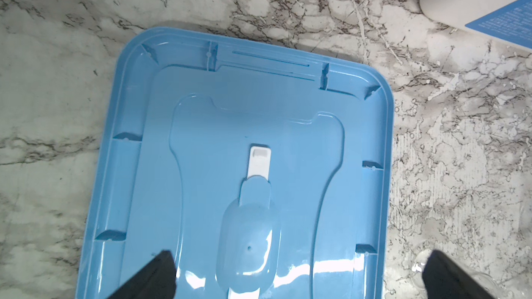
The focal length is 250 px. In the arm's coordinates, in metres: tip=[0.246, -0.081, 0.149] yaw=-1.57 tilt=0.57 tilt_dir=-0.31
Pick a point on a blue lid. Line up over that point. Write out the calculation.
Blue lid: at (276, 239)
Spot straight below the gripper: (266, 194)
Gap right in the image ~ 0.010 m
Gap up in the image ~ -0.038 m
Image right, in the arm's axes = (cos(yaw), sin(yaw)) = (cos(-1.57), sin(-1.57)) = (0.001, -1.000)
Image up, in the arm's axes = (-sin(yaw), cos(yaw)) = (1.000, 0.001)
Move = gap right * image right + gap up * image up = 0.010 * (0.001, -1.000) + (-0.038) * (1.000, 0.001) = (-0.038, -0.010) m
New position = tip + move = (0.246, -0.081) + (-0.038, -0.010) = (0.208, -0.091) m
Length of the move = sqrt((-0.038)**2 + (-0.010)**2) = 0.039 m
Lined up already (within 0.02 m)? 0.039 >= 0.02, so no
